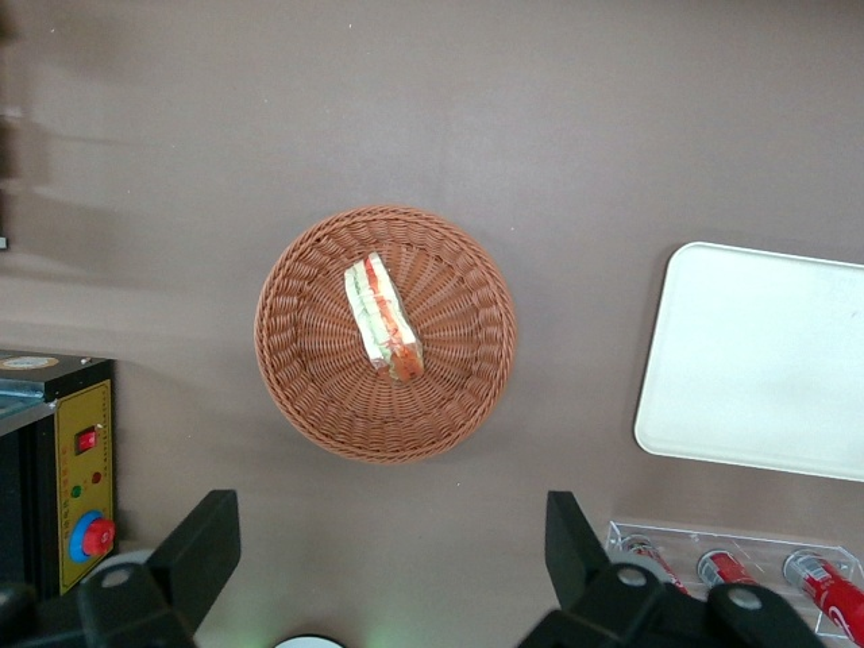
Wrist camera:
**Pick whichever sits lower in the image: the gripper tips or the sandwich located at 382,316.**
the gripper tips

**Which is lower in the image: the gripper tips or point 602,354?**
the gripper tips

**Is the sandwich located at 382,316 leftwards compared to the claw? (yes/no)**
yes

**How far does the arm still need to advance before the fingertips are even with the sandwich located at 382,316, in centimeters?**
37.8cm

